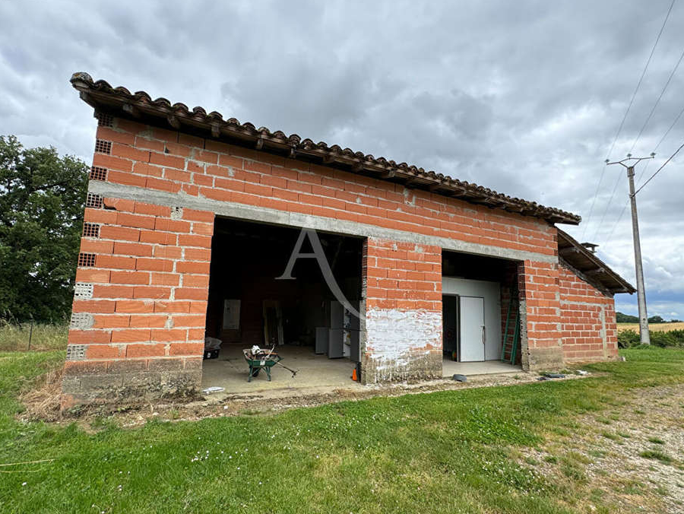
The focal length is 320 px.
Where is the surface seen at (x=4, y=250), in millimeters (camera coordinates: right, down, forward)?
(-16854, -305, 15304)

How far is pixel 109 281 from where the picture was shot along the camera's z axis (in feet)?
12.4

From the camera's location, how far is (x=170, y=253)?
4.17 m

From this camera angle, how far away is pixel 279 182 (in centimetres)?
507

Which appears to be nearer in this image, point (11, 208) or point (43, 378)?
point (43, 378)

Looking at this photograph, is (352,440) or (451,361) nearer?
(352,440)

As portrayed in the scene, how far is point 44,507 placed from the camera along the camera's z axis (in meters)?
1.88

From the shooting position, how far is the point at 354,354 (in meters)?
7.85

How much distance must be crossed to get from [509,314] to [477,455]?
6567 millimetres

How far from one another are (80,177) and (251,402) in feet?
72.5

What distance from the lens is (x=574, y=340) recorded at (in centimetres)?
833

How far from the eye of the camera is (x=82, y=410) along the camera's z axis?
3469 mm

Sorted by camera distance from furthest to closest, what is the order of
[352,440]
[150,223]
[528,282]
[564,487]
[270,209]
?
[528,282] > [270,209] > [150,223] > [352,440] > [564,487]

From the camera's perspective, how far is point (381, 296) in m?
5.71

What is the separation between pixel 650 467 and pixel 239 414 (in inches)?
164

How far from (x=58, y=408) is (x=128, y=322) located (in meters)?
1.15

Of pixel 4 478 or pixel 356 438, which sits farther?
pixel 356 438

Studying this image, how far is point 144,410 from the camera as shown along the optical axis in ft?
12.0

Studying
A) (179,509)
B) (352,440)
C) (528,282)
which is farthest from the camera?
(528,282)

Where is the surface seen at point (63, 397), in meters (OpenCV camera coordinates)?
(-3.19, 1.61, 3.46)

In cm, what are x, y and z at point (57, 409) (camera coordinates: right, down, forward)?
(-324, 174, 344)

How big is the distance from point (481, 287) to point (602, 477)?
6.41 m

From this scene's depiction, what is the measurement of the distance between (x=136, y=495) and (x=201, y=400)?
2146 millimetres
